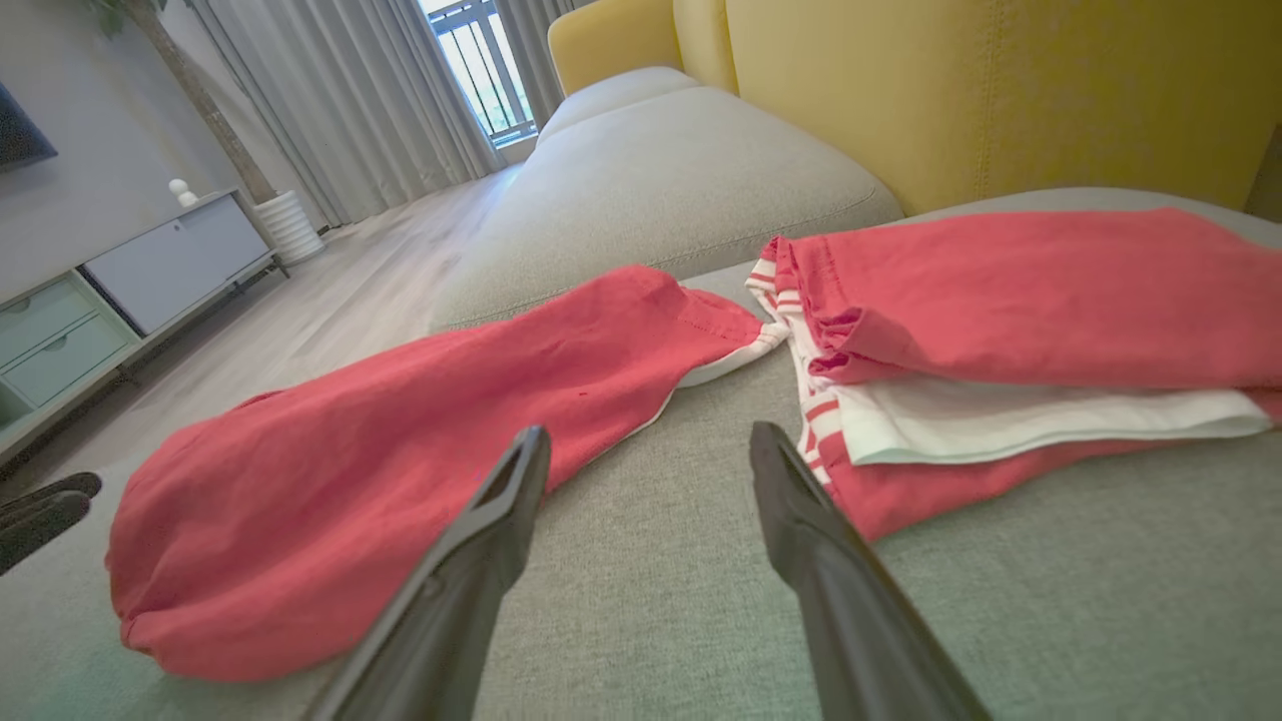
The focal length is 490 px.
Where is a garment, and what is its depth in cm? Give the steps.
Pixel: (295, 497)
Edge pixels: (115, 605), (759, 322)
Span in pixels = √((759 − 115)² + (605 − 322)²) = 703 px
True span ≈ 30.3 cm
Distance = focal length × true span / span in pixels = 490 × 30.3 / 703 = 21.1 cm
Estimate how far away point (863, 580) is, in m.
0.067
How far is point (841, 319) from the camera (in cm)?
18.8
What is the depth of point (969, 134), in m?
0.433
